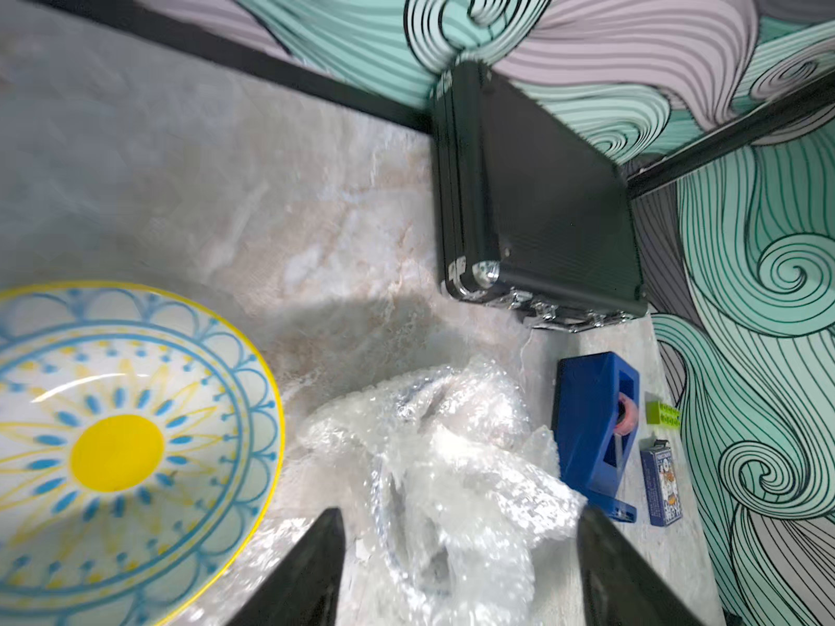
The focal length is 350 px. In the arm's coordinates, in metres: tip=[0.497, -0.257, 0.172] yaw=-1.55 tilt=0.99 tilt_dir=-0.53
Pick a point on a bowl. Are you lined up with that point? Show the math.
Bowl: pixel (124, 409)
Where the gripper would land, going straight down: (298, 475)
Gap right in the image ≈ -0.085 m
Gap up in the image ≈ 0.033 m
Image right, in the arm's axes = (cos(yaw), sin(yaw)) = (cos(-1.55), sin(-1.55)) = (0.021, -1.000)
Image up, in the arm's axes = (-sin(yaw), cos(yaw)) = (1.000, 0.021)
Move = gap right × image right + gap up × image up = -0.085 × (0.021, -1.000) + 0.033 × (1.000, 0.021) = (0.031, 0.086) m
Goal = tip + move = (0.497, -0.257) + (0.031, 0.086) = (0.528, -0.171) m
Distance to move = √(0.031² + 0.086²) = 0.091 m
Lined up (within 0.02 m)? 0.091 ≥ 0.02, so no
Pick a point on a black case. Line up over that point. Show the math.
Black case: pixel (538, 246)
Where the gripper would land, going straight down: (298, 475)
Gap right in the image ≈ 0.162 m
Gap up in the image ≈ 0.173 m
Image right, in the arm's axes = (cos(yaw), sin(yaw)) = (cos(-1.55), sin(-1.55)) = (0.021, -1.000)
Image up, in the arm's axes = (-sin(yaw), cos(yaw)) = (1.000, 0.021)
Move = gap right × image right + gap up × image up = 0.162 × (0.021, -1.000) + 0.173 × (1.000, 0.021) = (0.176, -0.158) m
Goal = tip + move = (0.497, -0.257) + (0.176, -0.158) = (0.673, -0.415) m
Distance to move = √(0.176² + (-0.158)²) = 0.237 m
Lined up already (within 0.02 m)? 0.237 ≥ 0.02, so no
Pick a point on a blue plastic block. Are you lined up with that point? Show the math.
Blue plastic block: pixel (594, 376)
Where the gripper would land, going straight down: (298, 475)
Gap right in the image ≈ 0.267 m
Gap up in the image ≈ 0.077 m
Image right, in the arm's axes = (cos(yaw), sin(yaw)) = (cos(-1.55), sin(-1.55)) = (0.021, -1.000)
Image up, in the arm's axes = (-sin(yaw), cos(yaw)) = (1.000, 0.021)
Move = gap right × image right + gap up × image up = 0.267 × (0.021, -1.000) + 0.077 × (1.000, 0.021) = (0.083, -0.265) m
Goal = tip + move = (0.497, -0.257) + (0.083, -0.265) = (0.580, -0.522) m
Distance to move = √(0.083² + (-0.265)²) = 0.278 m
Lined up (within 0.02 m)? 0.278 ≥ 0.02, so no
